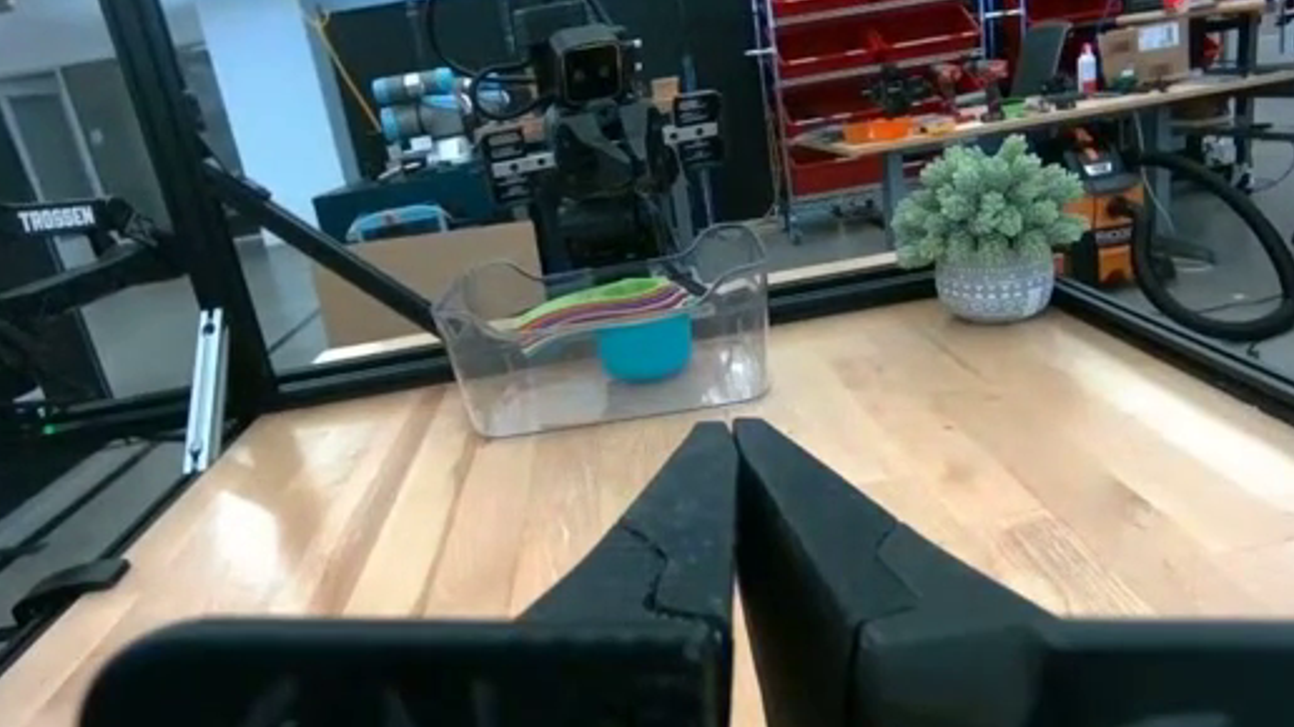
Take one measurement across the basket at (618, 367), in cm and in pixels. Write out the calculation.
Actual size: about 22.4 cm
Opposite edges: (451, 359), (765, 308)
Size in the image = sqrt((765 - 451)^2 + (359 - 308)^2) = 318 px
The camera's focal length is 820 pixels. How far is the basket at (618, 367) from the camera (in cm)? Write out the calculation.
Distance from the camera = focal length * actual size / size in the image = 820 * 22.4 / 318 = 57.8 cm
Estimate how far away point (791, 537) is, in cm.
7.5
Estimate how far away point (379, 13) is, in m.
3.703
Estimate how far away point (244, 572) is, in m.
0.482
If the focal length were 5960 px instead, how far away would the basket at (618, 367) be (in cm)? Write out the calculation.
Distance from the camera = focal length * actual size / size in the image = 5960 * 22.4 / 318 = 419.8 cm
